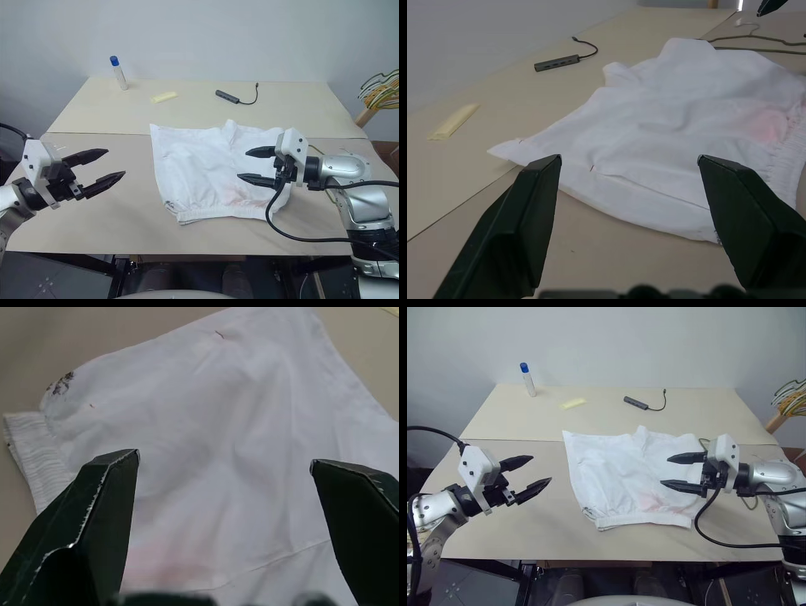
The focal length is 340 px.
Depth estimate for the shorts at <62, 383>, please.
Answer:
It's about 27.1 cm away.
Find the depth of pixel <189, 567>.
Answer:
20.4 cm or so.
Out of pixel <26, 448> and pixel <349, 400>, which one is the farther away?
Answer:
Pixel <349, 400> is farther.
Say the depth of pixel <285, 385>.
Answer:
That's 31.8 cm.
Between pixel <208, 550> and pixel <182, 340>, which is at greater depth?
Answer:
Pixel <182, 340>.
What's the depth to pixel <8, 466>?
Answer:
Its depth is about 22.1 cm.
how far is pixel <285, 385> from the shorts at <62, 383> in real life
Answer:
Best guess: 20.0 cm.
